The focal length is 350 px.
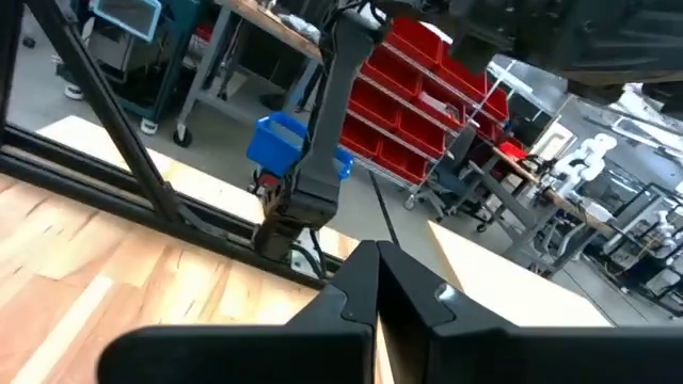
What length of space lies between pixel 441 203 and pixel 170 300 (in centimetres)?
385.4

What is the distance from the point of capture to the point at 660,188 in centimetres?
479.8

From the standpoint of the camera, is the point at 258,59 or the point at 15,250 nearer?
the point at 15,250

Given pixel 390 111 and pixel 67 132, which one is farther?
pixel 390 111

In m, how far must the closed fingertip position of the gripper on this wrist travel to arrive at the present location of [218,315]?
0.349

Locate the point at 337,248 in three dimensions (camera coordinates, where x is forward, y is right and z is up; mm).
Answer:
(642, -11, -100)

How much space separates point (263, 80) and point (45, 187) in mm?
3149

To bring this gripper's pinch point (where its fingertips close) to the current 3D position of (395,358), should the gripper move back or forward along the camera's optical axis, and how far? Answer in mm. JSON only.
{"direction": "back", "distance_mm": 28}

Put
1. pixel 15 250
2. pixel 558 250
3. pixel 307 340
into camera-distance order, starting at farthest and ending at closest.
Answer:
pixel 558 250 → pixel 15 250 → pixel 307 340

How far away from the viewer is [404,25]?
304.1 centimetres

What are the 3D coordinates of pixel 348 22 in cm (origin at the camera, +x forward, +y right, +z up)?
(47.5, 0.7, 23.6)

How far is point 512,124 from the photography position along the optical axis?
4372 mm

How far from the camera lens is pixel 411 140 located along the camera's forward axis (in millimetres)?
3402

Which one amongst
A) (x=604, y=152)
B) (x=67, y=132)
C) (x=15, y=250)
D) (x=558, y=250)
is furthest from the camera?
(x=558, y=250)

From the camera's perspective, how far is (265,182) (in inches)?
81.56

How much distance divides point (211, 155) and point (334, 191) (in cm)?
211.6

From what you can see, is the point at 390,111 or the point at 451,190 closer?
the point at 390,111

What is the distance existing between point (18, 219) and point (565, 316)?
1.164 metres

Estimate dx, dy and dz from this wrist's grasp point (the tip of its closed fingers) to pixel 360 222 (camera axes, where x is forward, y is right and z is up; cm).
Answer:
(265.3, 12.3, -20.7)

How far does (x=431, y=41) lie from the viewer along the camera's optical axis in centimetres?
311.8

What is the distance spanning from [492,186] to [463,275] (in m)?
3.215

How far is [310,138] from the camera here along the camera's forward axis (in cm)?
47.4

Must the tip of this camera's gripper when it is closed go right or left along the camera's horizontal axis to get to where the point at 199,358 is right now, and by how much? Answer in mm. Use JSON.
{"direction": "left", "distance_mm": 25}

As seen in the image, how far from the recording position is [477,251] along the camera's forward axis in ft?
3.315

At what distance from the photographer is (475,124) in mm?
3712

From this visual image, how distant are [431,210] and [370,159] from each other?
1.015 metres

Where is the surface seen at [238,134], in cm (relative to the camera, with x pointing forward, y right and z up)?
(285.7, -86.8, 49.0)
